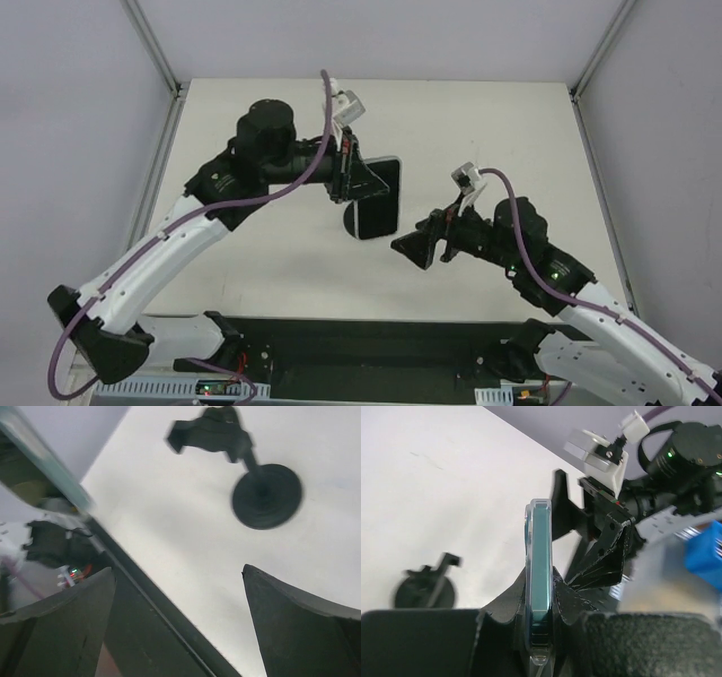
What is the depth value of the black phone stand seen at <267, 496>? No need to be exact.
Close to 35 centimetres.

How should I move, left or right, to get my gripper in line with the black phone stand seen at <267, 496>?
The black phone stand seen at <267, 496>? right.

